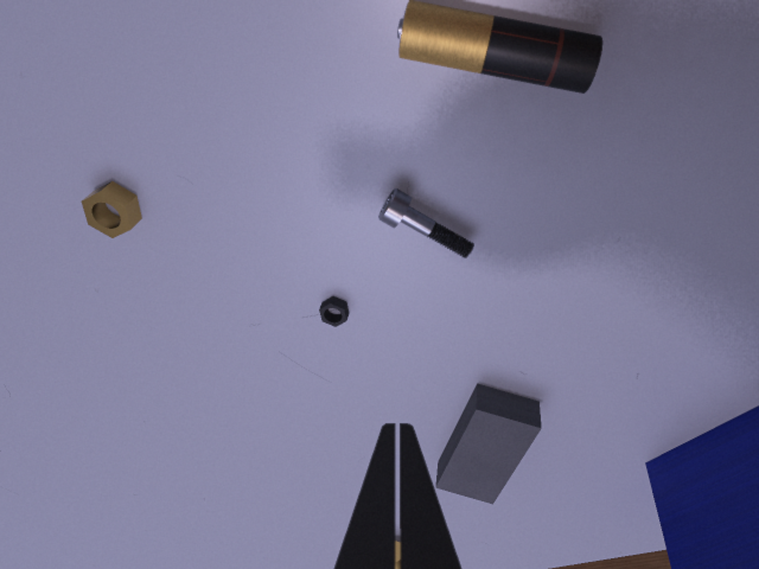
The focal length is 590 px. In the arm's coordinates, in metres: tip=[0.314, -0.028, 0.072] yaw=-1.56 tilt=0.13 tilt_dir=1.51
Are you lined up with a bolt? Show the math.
Bolt: pixel (421, 223)
Where the gripper would land: (430, 236)
Gap right in the image ≈ -0.003 m
Gap up in the image ≈ 0.005 m
Image right, in the arm's axes = (cos(yaw), sin(yaw)) = (cos(-1.56), sin(-1.56)) = (0.011, -1.000)
Image up, in the arm's axes = (-sin(yaw), cos(yaw)) = (1.000, 0.011)
Move = gap right × image right + gap up × image up = -0.003 × (0.011, -1.000) + 0.005 × (1.000, 0.011) = (0.005, 0.003) m
Goal = tip + move = (0.314, -0.028) + (0.005, 0.003) = (0.319, -0.025) m
Length of the move = √(0.005² + 0.003²) = 0.006 m
Lined up (within 0.02 m)? 0.006 < 0.02, so yes
